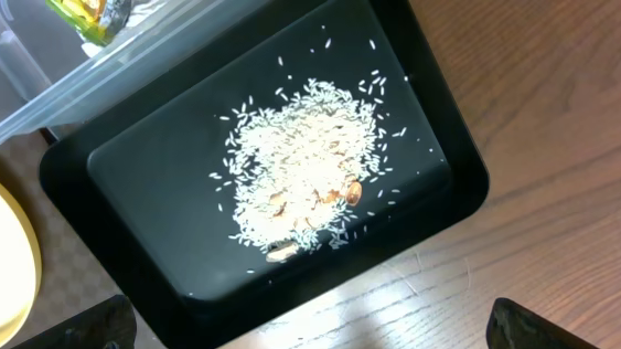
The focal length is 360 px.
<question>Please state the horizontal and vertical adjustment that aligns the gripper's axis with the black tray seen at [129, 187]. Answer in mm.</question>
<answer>142 millimeters to the left, then 39 millimeters down</answer>
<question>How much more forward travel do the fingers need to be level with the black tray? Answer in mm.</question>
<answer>188 millimeters</answer>
